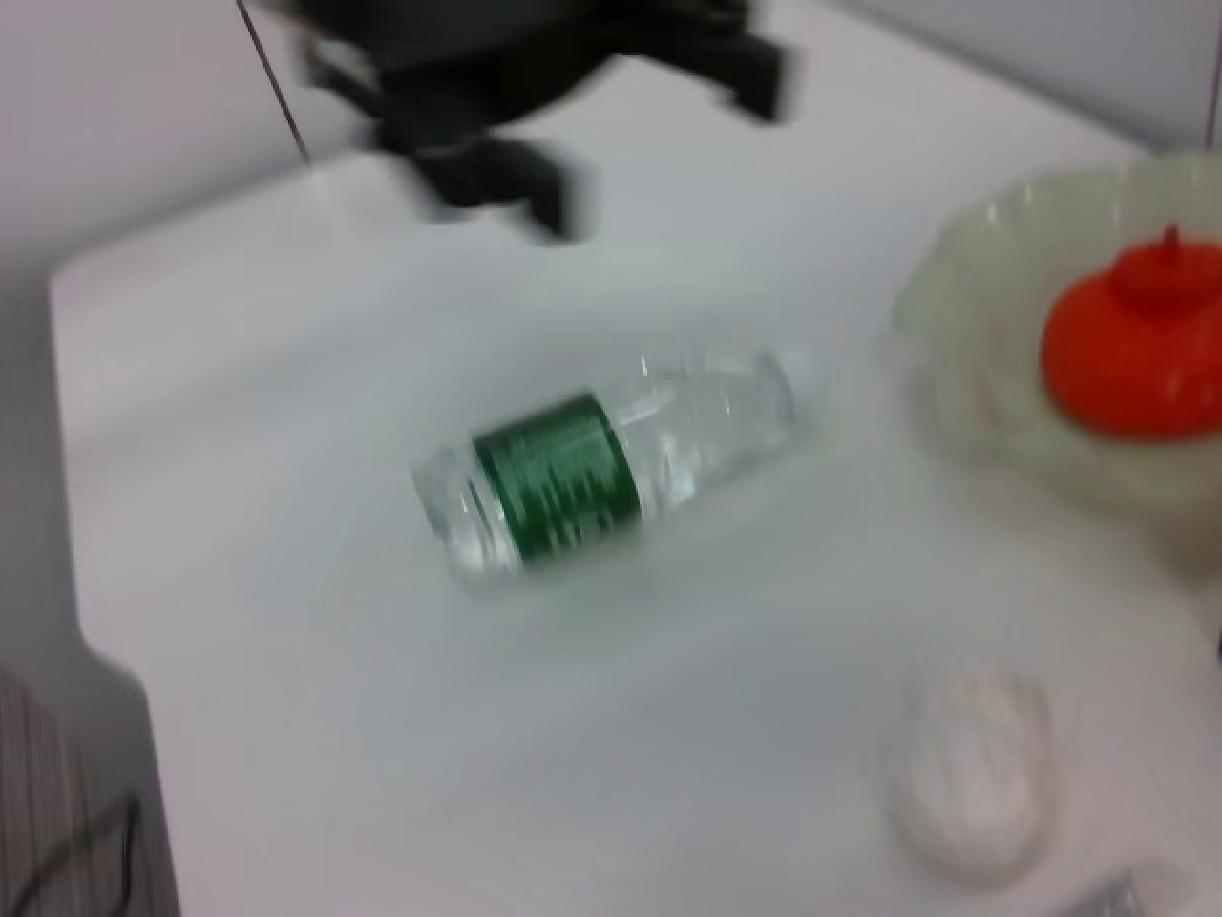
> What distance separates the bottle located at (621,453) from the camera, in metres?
around 0.464 m
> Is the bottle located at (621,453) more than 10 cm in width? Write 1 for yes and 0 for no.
0
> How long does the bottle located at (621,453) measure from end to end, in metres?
around 0.173 m
